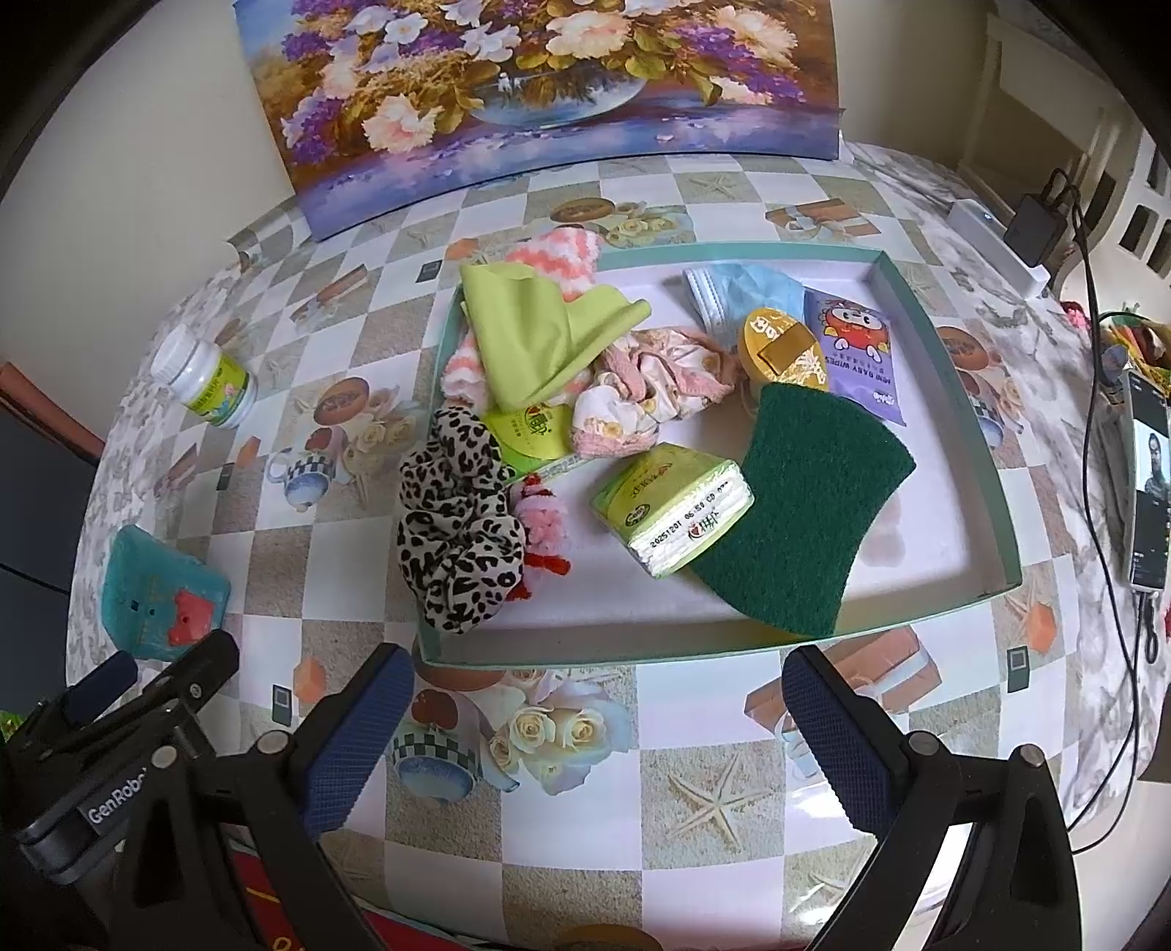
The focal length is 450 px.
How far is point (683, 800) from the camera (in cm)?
17.0
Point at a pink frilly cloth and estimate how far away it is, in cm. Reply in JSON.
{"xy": [651, 385], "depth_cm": 20.0}
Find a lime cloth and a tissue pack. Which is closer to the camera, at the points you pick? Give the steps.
Lime cloth: pixel (538, 339), depth: about 20.7 cm
Tissue pack: pixel (670, 504), depth: about 14.9 cm
Depths: 14.9 < 20.7
Answer: tissue pack
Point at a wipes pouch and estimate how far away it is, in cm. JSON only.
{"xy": [856, 355], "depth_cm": 20.6}
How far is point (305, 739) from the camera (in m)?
0.064
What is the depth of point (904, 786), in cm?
5.2
